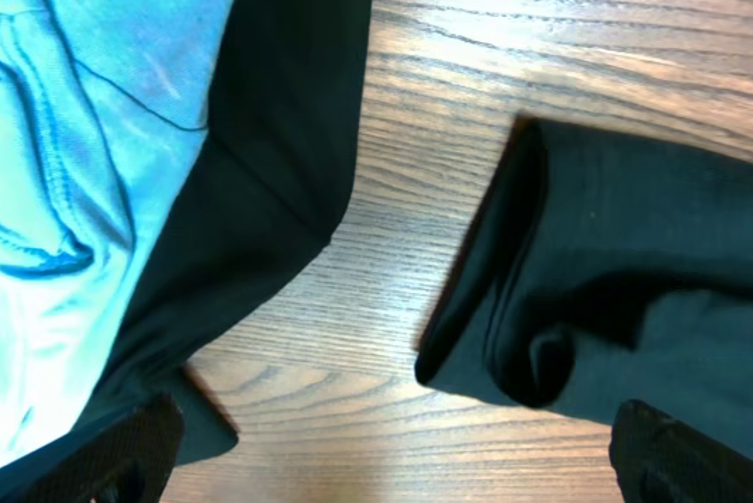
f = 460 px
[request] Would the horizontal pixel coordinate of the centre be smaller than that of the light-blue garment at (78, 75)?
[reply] No.
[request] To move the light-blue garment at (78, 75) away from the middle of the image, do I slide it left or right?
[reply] Left.
